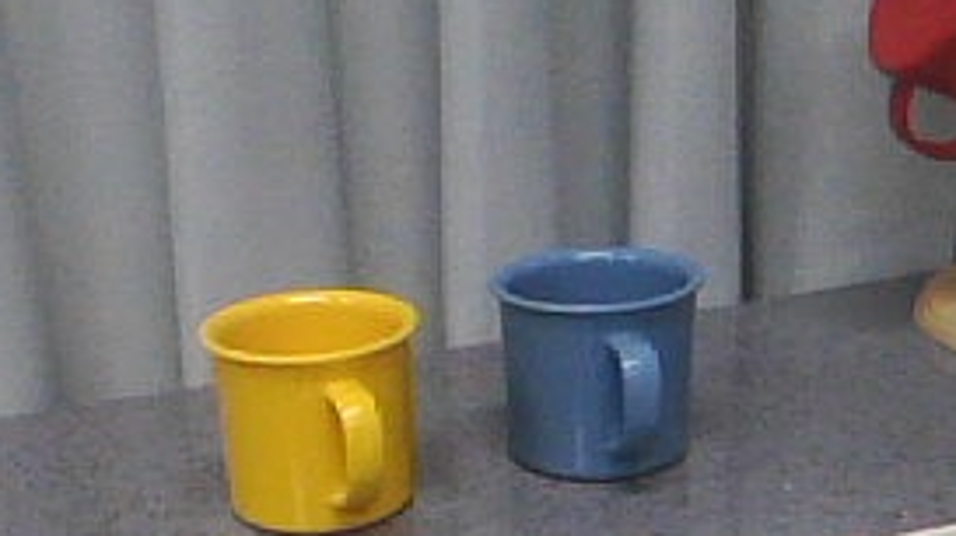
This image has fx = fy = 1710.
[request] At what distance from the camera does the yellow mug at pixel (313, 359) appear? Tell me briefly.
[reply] The distance from the camera to the yellow mug at pixel (313, 359) is 576mm.
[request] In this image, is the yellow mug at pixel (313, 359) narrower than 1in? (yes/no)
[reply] No
